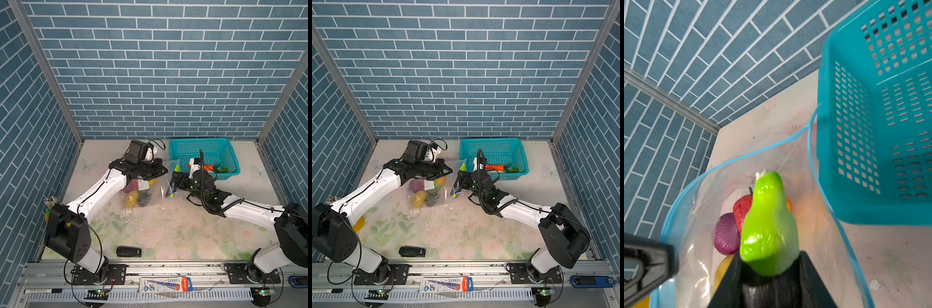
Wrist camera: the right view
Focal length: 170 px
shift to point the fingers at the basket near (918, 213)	Right by 9.9 centimetres / up by 0.8 centimetres
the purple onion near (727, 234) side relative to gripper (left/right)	Left
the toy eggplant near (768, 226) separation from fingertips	2.9 centimetres
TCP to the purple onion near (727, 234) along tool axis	17.3 centimetres
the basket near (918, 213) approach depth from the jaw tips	2.4 centimetres
